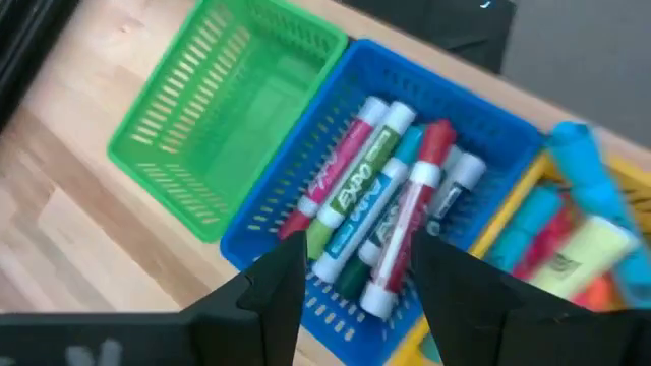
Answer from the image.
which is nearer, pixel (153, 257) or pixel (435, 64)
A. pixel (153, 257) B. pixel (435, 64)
B.
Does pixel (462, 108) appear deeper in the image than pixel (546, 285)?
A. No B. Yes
B.
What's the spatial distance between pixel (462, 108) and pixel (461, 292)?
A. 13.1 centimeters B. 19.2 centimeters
A.
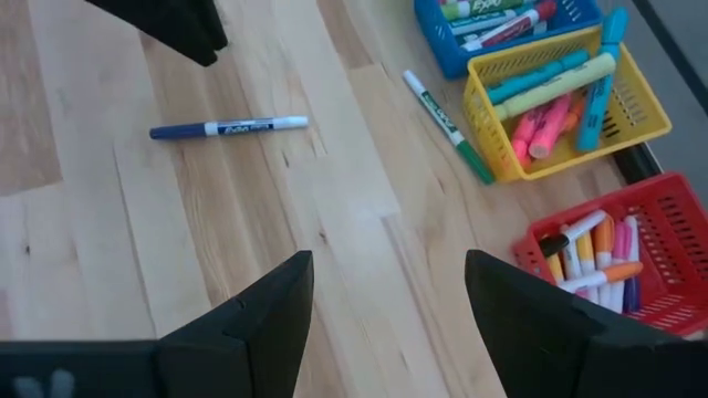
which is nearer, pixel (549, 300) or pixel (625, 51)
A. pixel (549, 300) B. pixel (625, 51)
A.
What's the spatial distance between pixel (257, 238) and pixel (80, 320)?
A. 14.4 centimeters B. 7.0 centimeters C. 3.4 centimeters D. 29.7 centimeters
A.
